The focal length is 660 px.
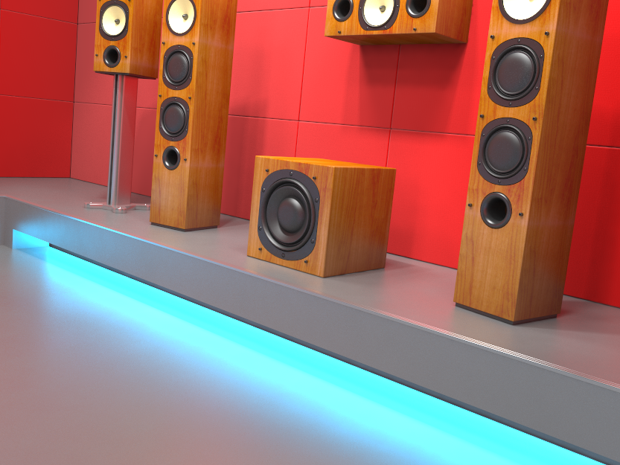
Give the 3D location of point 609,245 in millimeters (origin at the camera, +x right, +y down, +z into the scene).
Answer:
(952, 42, 2144)

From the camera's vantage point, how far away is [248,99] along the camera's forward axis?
10.4 ft

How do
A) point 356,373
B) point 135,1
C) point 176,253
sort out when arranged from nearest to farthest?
1. point 356,373
2. point 176,253
3. point 135,1

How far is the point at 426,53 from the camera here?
2531 millimetres

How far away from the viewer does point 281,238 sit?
7.35ft

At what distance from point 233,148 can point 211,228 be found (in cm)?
57

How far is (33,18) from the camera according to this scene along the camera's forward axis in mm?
3961

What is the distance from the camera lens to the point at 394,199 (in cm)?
266

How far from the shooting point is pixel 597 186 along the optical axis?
216 centimetres

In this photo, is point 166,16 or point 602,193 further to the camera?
point 166,16

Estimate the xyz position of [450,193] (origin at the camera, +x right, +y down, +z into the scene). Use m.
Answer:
(0.53, -0.15, 2.50)

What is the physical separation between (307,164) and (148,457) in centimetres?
108

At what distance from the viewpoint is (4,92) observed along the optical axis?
391cm

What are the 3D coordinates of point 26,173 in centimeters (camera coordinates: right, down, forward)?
(-179, -37, 410)

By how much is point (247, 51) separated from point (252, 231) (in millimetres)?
1217

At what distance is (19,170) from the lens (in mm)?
4067

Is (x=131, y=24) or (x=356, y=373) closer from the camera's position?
(x=356, y=373)

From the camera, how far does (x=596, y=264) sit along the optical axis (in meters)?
2.17

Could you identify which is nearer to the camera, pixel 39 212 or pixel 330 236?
pixel 330 236

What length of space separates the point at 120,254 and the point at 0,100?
1949mm

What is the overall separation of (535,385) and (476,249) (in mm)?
475

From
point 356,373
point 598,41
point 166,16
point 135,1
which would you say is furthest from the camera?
point 135,1

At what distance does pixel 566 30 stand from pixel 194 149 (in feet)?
4.93
